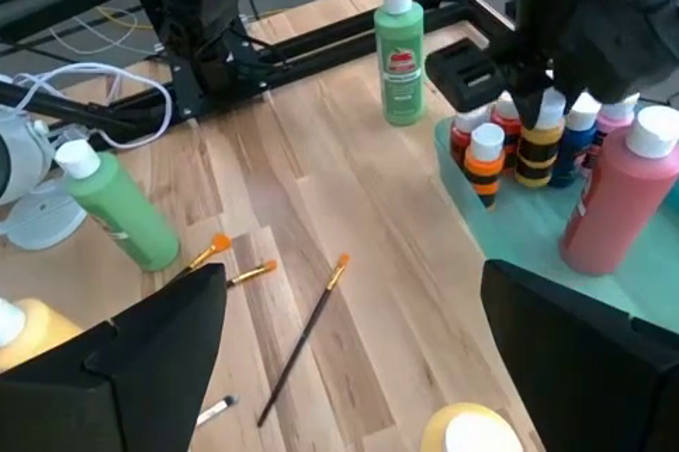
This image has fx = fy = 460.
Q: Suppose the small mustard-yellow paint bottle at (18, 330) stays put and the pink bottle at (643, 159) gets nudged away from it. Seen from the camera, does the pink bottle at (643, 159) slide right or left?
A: right
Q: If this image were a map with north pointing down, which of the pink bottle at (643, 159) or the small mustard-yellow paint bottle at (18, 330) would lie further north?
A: the small mustard-yellow paint bottle
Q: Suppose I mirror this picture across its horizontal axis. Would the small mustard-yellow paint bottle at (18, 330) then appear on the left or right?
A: left
